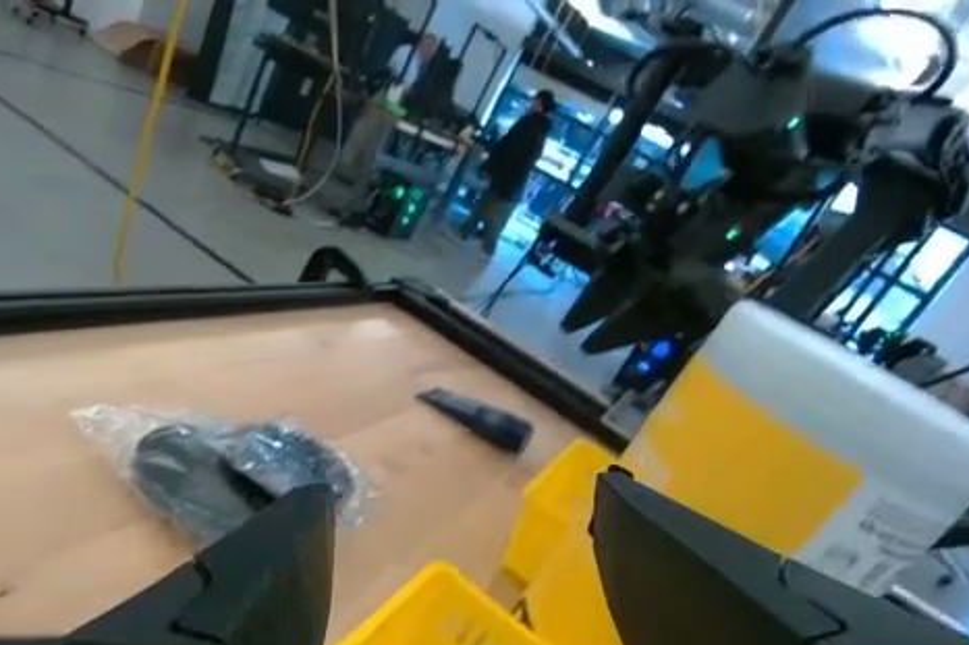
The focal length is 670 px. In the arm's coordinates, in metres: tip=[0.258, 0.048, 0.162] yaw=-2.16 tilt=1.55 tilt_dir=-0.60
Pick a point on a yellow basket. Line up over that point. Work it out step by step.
Yellow basket: pixel (561, 490)
Going straight down, the gripper lands: below the image
Offset right in the image ≈ 0.169 m
Offset up in the image ≈ 0.302 m
Image right, in the arm's axes = (cos(yaw), sin(yaw)) = (cos(-2.16), sin(-2.16)) = (-0.556, -0.831)
Image up, in the arm's axes = (-sin(yaw), cos(yaw)) = (0.831, -0.556)
Move = offset right × image right + offset up × image up = 0.169 × (-0.556, -0.831) + 0.302 × (0.831, -0.556) = (0.157, -0.308) m
Target = tip + move = (0.258, 0.048) + (0.157, -0.308) = (0.415, -0.260) m
Distance to move = √(0.157² + (-0.308)²) = 0.346 m
Lined up to begin with (within 0.02 m)? 0.346 ≥ 0.02, so no
